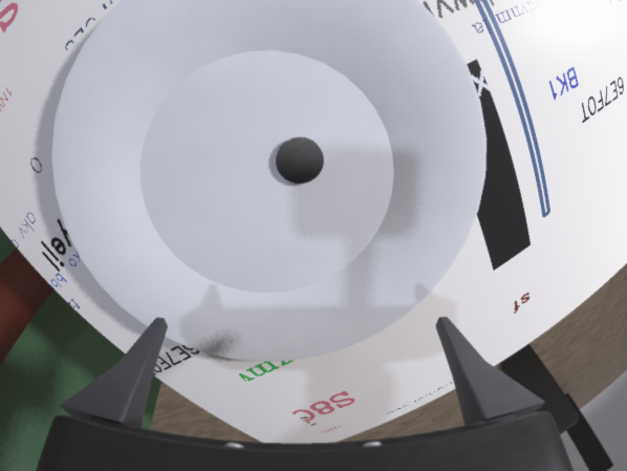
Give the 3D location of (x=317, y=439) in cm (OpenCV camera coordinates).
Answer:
(0.4, 21.2, 28.7)

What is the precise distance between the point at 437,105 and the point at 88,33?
0.18 meters

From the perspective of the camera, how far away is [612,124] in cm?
15.4

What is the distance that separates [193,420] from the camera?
1529mm

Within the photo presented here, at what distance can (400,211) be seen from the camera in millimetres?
165

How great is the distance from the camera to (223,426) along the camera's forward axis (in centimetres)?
157.5

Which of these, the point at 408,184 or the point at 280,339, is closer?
the point at 408,184

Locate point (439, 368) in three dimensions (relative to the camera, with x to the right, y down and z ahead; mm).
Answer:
(111, 117, 248)

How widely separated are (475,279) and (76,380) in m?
0.60

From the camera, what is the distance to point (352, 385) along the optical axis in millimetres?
243

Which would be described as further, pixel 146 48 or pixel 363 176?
pixel 363 176

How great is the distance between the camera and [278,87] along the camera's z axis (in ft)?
0.43

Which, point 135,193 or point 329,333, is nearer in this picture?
point 135,193

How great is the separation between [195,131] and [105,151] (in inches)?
1.86

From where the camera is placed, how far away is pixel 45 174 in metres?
0.14

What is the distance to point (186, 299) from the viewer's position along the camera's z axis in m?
0.17

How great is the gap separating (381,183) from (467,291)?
0.364 feet
